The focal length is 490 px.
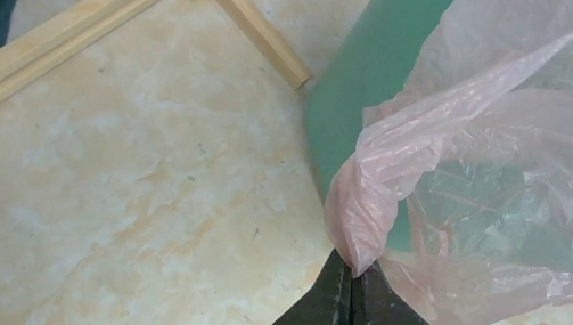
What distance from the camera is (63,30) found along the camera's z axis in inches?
14.67

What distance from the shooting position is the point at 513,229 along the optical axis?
0.154 m

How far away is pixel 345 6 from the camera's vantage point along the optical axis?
48.8 centimetres

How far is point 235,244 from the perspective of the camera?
0.409m

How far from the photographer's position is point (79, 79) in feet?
1.346

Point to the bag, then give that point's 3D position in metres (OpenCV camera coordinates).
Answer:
(535, 164), at (0.084, 0.001, 0.156)

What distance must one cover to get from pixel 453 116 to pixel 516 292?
5.9cm

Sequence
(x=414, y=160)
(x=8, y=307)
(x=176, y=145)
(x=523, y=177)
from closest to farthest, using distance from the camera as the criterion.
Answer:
(x=414, y=160), (x=523, y=177), (x=8, y=307), (x=176, y=145)

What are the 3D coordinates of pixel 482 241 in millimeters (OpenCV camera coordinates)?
(64, 26, 153)

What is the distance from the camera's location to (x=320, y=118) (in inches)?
15.85

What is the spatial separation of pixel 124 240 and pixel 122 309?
0.052 meters

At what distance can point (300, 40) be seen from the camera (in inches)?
18.37

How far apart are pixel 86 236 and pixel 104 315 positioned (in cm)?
6.0

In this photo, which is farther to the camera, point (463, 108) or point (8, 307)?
point (8, 307)

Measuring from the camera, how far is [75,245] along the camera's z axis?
38.2cm

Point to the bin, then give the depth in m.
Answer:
(376, 67), 0.290 m

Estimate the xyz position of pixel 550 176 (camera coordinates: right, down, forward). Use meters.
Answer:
(0.089, 0.004, 0.155)

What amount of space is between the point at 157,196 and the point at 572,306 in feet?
1.398

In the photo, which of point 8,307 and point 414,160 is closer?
point 414,160
